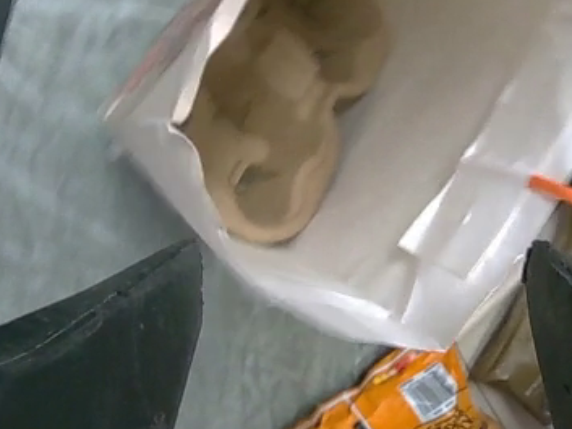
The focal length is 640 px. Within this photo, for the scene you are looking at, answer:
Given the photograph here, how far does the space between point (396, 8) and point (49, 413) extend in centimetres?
37.8

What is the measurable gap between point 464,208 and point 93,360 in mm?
169

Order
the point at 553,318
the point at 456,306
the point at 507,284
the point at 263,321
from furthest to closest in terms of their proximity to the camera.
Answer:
the point at 507,284, the point at 263,321, the point at 456,306, the point at 553,318

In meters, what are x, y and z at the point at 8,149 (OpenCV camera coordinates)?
(-0.157, -0.038, 0.392)

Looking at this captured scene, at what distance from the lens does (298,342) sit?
0.477 metres

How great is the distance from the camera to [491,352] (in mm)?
499

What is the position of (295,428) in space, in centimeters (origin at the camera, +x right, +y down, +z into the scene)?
(0.8, 15.3, 47.2)

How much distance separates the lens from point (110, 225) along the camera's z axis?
16.46 inches

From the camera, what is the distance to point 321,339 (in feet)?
1.589

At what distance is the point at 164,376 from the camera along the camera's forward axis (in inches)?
5.17

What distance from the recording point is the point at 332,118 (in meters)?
0.377

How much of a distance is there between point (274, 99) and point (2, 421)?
298 millimetres

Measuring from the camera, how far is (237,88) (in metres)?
0.358

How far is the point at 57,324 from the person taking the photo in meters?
0.101

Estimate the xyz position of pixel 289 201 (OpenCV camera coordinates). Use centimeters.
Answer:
(0.3, -0.7, 35.0)

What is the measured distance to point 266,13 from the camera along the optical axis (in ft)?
1.336

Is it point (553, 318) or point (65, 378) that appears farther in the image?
point (553, 318)

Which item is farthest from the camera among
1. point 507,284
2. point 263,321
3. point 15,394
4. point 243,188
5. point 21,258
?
point 507,284

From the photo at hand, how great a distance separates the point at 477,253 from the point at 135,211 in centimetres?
25.9

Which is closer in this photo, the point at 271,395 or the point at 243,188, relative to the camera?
the point at 243,188

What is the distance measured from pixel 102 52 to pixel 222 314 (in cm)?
18.7

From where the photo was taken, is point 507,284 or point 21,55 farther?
point 507,284

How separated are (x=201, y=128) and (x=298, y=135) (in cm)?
5.4
